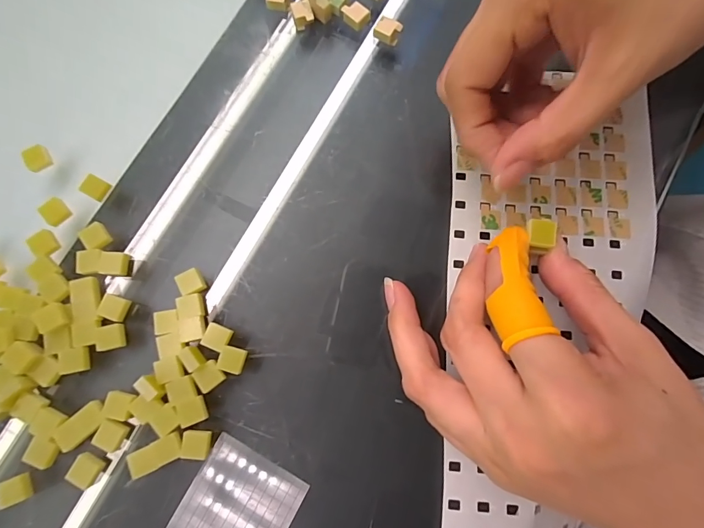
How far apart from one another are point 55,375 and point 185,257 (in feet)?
2.623

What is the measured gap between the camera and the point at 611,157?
0.190m

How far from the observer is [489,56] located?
13.8cm

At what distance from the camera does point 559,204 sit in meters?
0.186

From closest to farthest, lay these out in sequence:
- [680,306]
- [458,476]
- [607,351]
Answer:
[607,351] → [458,476] → [680,306]

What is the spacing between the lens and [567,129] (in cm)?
13.9

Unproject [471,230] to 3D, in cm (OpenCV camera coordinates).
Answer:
(5.6, -1.6, 18.4)

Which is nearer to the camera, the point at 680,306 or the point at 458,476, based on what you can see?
the point at 458,476

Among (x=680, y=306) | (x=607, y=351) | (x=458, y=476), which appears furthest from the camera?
(x=680, y=306)

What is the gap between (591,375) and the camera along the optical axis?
0.391ft

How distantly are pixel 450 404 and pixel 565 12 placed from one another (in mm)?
138

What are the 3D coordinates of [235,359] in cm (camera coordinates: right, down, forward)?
(-5.1, 4.2, 17.0)

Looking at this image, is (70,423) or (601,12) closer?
(601,12)

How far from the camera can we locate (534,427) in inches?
4.80

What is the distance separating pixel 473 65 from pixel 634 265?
0.391 ft

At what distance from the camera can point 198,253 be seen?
3.057 feet

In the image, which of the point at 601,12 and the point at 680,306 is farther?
the point at 680,306

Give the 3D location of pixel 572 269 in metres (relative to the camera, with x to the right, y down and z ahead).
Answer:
(0.088, 0.002, 0.154)

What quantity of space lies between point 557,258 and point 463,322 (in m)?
0.050

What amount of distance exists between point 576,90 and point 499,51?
30 mm

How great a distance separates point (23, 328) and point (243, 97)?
2.425 feet

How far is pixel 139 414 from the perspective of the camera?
165 mm

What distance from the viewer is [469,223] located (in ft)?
0.605
